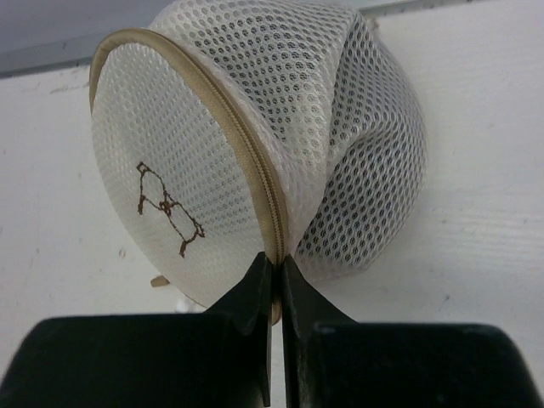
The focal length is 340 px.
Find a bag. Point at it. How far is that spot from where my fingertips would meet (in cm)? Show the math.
Where the fingertips would meet: at (275, 249), depth ≈ 14.9 cm
Bag: at (257, 123), depth ≈ 12.1 cm
Ahead = object depth - fingertip depth = 12.1 - 14.9 = -2.8 cm
Right of the fingertips ≈ -0.6 cm
Down from the fingertips ≈ -4.9 cm
Straight-line distance = √(ahead² + right² + down²) = √((-2.8)² + (-0.6)² + (-4.9)²) = 5.7 cm
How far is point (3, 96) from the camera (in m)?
0.32
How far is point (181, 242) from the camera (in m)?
0.18
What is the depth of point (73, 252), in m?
0.28
